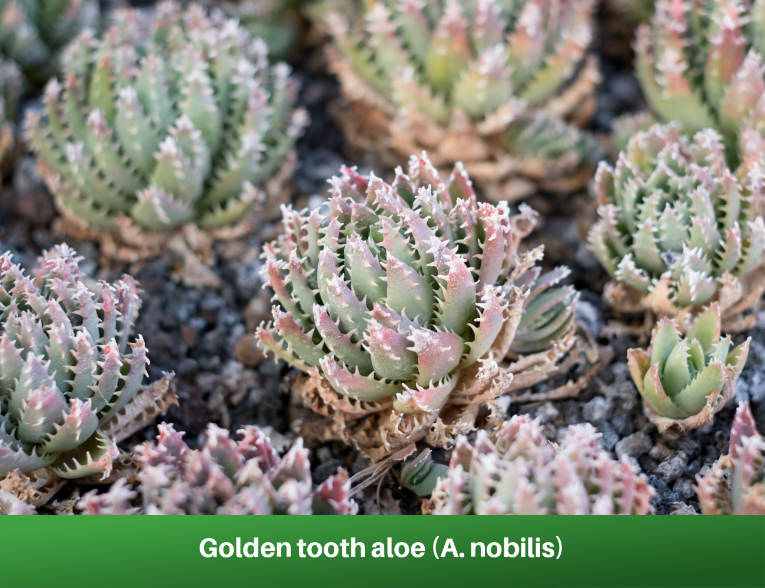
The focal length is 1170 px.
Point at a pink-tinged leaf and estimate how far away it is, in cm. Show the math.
Location: (339, 297)
Endpoints: (320, 253), (359, 340)
Size in pixels = √((359 - 320)² + (340 - 253)²) = 95 px
Actual size ≈ 3.4 cm
Distance from the camera = focal length · actual size / size in pixels = 1170 · 3.4 / 95 = 41.9 cm
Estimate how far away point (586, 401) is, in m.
0.48
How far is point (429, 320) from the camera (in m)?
0.43
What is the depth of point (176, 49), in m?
0.54
